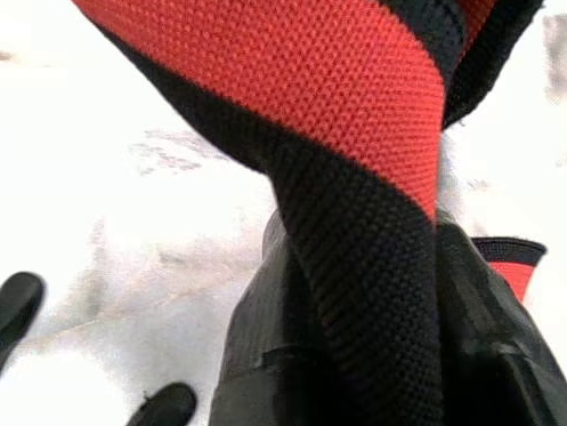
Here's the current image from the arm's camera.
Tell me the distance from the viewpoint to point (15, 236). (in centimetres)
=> Looks like 76.5 centimetres.
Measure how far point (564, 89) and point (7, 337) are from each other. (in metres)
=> 1.121 metres
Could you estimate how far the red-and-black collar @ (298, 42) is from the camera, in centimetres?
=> About 5.3 centimetres from the camera.
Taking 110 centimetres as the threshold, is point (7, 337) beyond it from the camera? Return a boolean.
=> False
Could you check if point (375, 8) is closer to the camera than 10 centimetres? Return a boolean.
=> True
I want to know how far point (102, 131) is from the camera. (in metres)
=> It's about 0.820 metres away.
